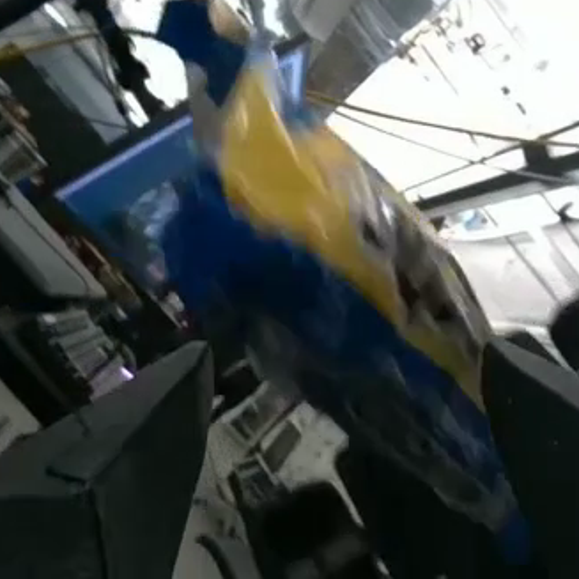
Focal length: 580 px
What left-right and up-down translation of the end effector aligns it with the yellow-and-blue noodle packet at (305,254), leaving depth alone?
Answer: Move the gripper 9 mm left and 22 mm up.
